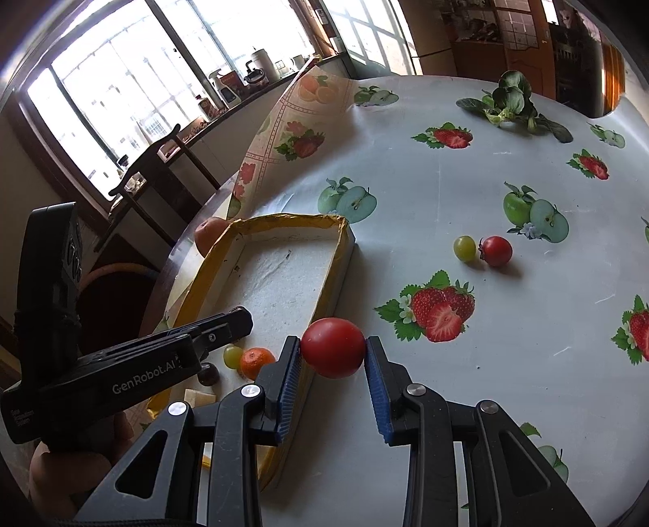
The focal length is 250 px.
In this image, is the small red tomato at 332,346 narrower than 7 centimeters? Yes.
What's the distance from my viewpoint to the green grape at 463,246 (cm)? 21.9 centimeters.
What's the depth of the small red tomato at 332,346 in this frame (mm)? 107 millimeters.
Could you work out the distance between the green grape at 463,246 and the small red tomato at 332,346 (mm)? 181 millimeters.
